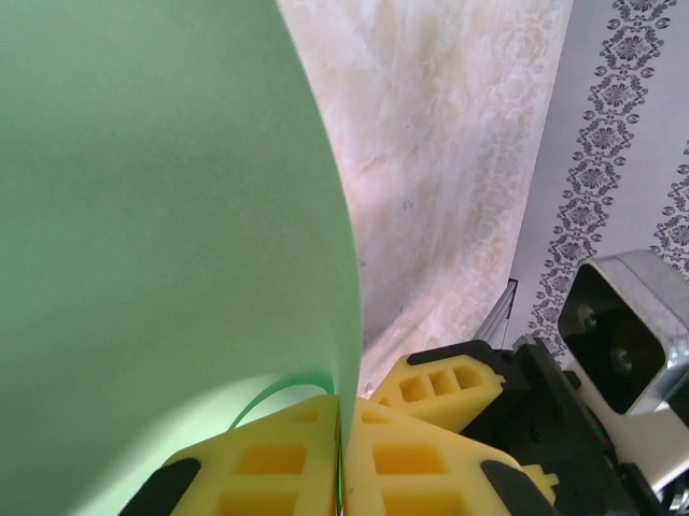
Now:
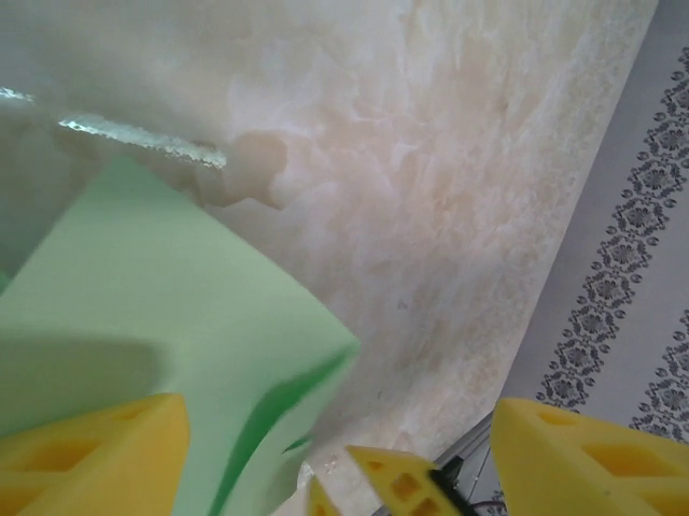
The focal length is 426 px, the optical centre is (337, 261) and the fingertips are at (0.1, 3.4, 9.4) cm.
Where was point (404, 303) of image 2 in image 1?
[409, 202]
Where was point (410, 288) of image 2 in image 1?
[413, 182]
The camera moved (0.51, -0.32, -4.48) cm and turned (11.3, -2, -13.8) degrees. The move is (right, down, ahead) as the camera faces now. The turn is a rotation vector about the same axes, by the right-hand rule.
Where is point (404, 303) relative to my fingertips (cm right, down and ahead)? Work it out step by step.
Same point in image 1: (409, 202)
Lens distortion: small
Corrected for the turn = (409, 202) rotated by (-11.3, 2, 13.8) degrees = (426, 306)
Parallax in x = 426 - 404 = 22 px
Pixels from centre = 426 - 337 = 89 px
Depth = (focal length · move right - pixels from centre · move ahead) / parallax = (426 · 0.51 - 89 · (-4.48)) / 22 = (217.26 - (-398.72)) / 22 = 615.98 / 22 = 28.0 cm
Right of the camera = (x - centre x) · depth / focal length = (404 - 337) · 28.0 / 426 = 4.4 cm
Down from the camera = (y - centre y) · depth / focal length = (303 - 261) · 28.0 / 426 = 2.8 cm
Offset = (right, down, depth) - fingertips = (4.4, 2.8, 28.0) - (0.1, 3.4, 9.4) = (4.3, -0.6, 18.6) cm
If I closed now, would that point be between the fingertips? no
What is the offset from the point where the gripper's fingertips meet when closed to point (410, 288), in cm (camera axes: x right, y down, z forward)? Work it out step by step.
Same point in image 1: (413, 182)
Lens distortion: small
Corrected for the turn = (413, 182) rotated by (-11.3, 2, 13.8) degrees = (434, 288)
Parallax in x = 434 - 410 = 24 px
Pixels from centre = 434 - 337 = 97 px
Depth = (focal length · move right - pixels from centre · move ahead) / parallax = (426 · 0.51 - 97 · (-4.48)) / 24 = (217.26 - (-434.56)) / 24 = 651.82 / 24 = 27.2 cm
Right of the camera = (x - centre x) · depth / focal length = (410 - 337) · 27.2 / 426 = 4.7 cm
Down from the camera = (y - centre y) · depth / focal length = (288 - 261) · 27.2 / 426 = 1.7 cm
Offset = (right, down, depth) - fingertips = (4.7, 1.7, 27.2) - (0.1, 3.4, 9.4) = (4.6, -1.7, 17.8) cm
If I closed now, would that point be between the fingertips? no
